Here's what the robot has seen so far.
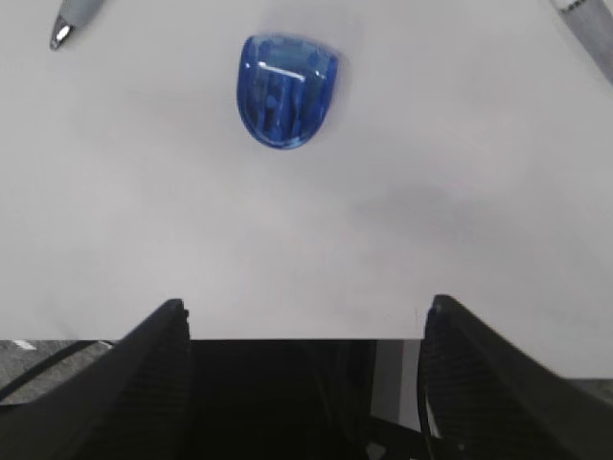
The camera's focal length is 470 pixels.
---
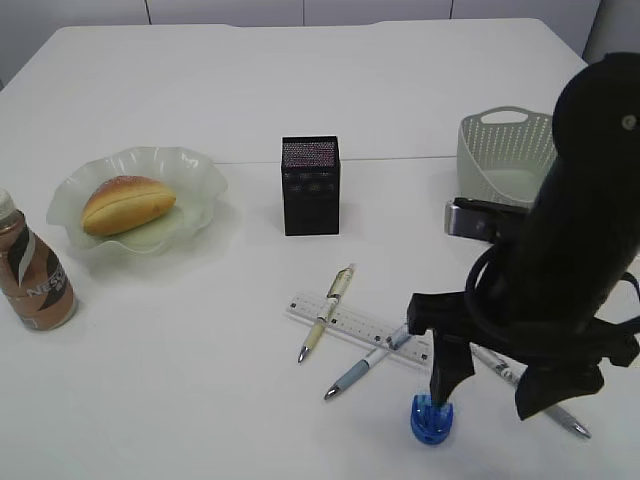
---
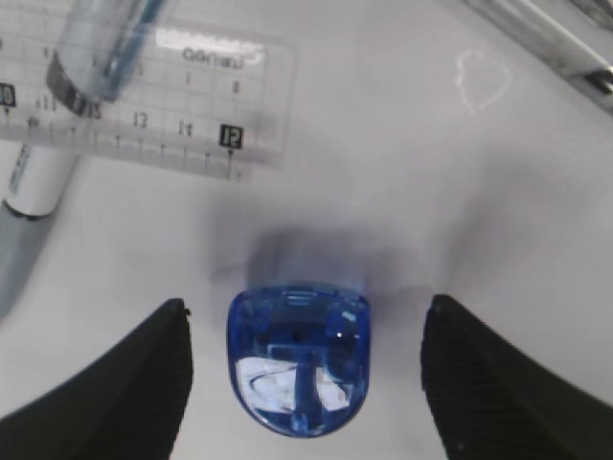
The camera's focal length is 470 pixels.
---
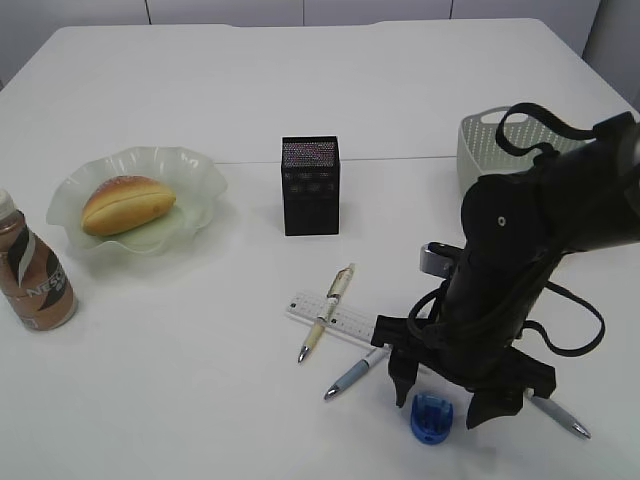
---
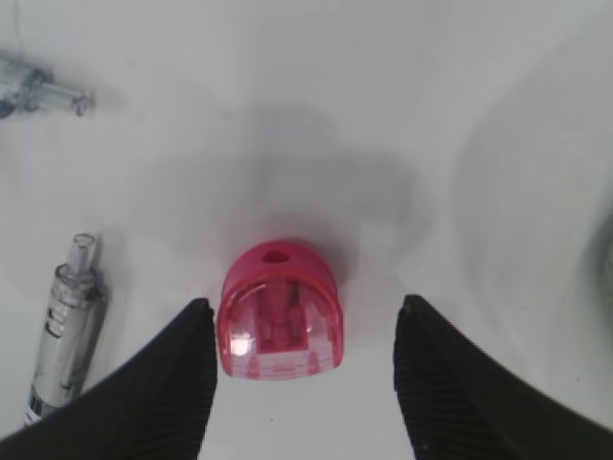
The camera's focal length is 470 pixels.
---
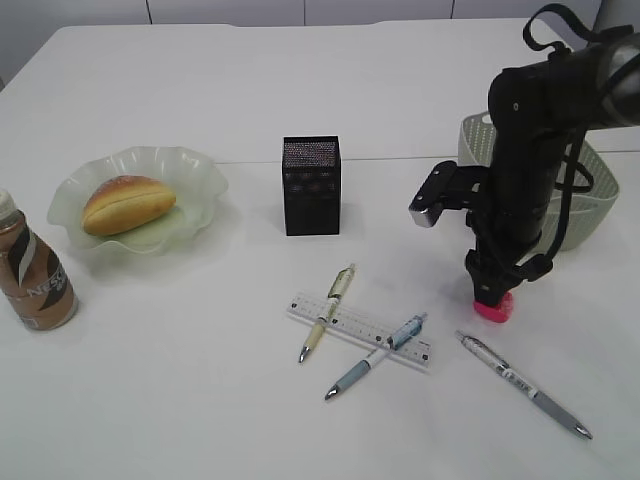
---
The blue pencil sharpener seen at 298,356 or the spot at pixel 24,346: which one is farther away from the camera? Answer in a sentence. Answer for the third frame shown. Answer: The spot at pixel 24,346 sits farther back.
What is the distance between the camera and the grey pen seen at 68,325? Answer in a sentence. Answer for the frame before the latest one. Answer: It's 0.138 meters away.
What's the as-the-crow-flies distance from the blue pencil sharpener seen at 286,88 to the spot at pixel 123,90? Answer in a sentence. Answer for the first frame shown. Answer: It's about 0.080 meters.
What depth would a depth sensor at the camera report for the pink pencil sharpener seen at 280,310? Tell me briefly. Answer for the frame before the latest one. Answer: Looks like 0.133 meters.
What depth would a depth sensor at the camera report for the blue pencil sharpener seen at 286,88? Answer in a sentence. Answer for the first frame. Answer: The depth is 0.181 meters.
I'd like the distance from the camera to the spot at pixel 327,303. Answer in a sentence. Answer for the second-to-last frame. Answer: It's 0.132 meters away.
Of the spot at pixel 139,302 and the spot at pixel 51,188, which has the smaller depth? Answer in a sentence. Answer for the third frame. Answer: The spot at pixel 51,188 is the nearer one.
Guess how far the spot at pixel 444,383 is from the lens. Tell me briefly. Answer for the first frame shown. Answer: 0.105 meters, roughly.
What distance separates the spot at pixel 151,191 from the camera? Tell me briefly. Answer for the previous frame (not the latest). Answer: About 0.134 meters from the camera.
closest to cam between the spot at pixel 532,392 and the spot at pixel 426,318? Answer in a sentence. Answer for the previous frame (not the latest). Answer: It's the spot at pixel 532,392.
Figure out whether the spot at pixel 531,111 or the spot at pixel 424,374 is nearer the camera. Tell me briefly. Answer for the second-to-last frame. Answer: The spot at pixel 424,374, it seems.
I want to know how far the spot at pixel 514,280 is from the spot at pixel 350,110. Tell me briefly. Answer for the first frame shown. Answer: Straight line: 0.112 meters.
